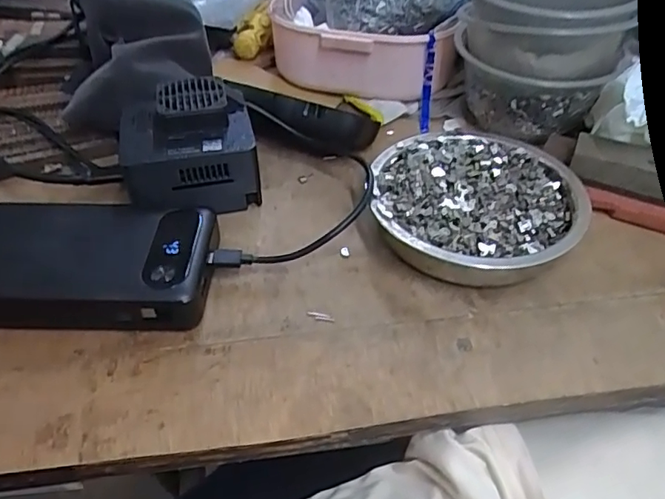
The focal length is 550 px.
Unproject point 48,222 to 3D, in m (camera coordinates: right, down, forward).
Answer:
(-0.153, -0.015, 0.299)

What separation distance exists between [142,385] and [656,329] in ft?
0.840

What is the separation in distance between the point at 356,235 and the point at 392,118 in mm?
128

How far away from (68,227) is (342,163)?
177mm

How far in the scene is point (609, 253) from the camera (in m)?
0.317

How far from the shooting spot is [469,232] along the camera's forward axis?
0.992 feet

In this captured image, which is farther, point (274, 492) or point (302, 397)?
point (274, 492)

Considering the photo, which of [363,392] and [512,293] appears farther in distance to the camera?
[512,293]

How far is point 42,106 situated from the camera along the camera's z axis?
1.346 ft

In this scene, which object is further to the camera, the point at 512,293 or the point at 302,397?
the point at 512,293

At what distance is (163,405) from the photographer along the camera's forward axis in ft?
0.823

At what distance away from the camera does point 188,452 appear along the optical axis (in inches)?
9.34

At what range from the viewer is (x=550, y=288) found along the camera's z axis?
300mm

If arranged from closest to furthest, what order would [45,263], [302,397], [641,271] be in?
1. [302,397]
2. [45,263]
3. [641,271]

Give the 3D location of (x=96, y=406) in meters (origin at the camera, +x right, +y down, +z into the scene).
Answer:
(-0.107, 0.071, 0.251)

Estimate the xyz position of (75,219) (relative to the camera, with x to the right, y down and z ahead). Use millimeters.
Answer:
(-140, -16, 302)

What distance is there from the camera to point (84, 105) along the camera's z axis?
1.170 ft

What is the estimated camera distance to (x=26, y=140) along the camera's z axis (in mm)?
380

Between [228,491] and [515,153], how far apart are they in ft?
0.843

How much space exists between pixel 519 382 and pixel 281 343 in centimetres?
11.6

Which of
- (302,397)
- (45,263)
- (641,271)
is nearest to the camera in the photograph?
(302,397)

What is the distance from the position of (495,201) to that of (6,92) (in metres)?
0.380

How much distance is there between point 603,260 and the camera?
0.314m
